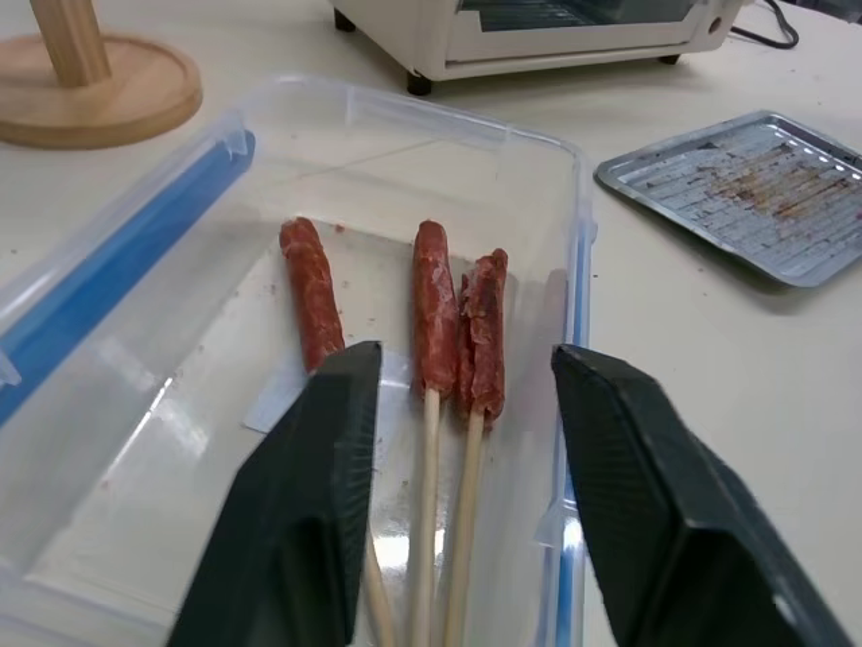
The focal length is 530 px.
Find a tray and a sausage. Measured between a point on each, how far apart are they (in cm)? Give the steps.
Tray: pixel (761, 185), depth ≈ 33.2 cm
Sausage: pixel (321, 336), depth ≈ 18.8 cm
Offset in the image plane ≈ 26.6 cm
Depth offset = 33.2 - 18.8 = 14.4 cm
Straight-line distance = sqrt(offset in the image plane^2 + depth offset^2) = sqrt(26.6^2 + 14.4^2) = 30.2 cm
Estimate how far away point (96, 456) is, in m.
0.155
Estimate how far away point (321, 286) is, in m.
0.205
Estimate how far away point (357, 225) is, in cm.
25.1
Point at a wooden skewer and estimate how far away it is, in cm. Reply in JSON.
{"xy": [465, 519], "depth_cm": 15.6}
